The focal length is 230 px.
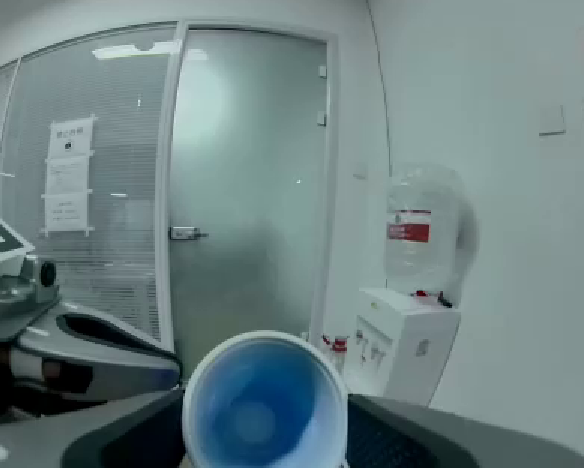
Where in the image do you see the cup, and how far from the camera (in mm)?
(264, 420), 87 mm

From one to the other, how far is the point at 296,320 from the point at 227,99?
1.380 metres

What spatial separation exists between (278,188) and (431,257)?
34.78 inches

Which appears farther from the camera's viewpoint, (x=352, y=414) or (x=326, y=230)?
(x=326, y=230)

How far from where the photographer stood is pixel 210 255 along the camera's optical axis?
1.229m

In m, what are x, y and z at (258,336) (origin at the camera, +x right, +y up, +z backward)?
(-0.014, -0.043, -0.088)

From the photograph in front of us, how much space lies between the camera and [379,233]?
3.977ft

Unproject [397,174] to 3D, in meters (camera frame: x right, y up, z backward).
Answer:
(0.351, 0.207, -0.751)

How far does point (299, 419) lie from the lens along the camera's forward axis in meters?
0.085

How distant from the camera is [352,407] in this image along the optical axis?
70mm

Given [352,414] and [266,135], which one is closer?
[352,414]

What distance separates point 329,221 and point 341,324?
2.119 feet

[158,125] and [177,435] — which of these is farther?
[158,125]

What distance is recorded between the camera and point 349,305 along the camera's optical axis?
4.432 ft

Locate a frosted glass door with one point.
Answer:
(233, 192)

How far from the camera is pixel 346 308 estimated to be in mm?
1347

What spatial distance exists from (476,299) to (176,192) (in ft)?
4.679

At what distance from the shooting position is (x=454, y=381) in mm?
608

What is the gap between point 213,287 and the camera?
1.234 m
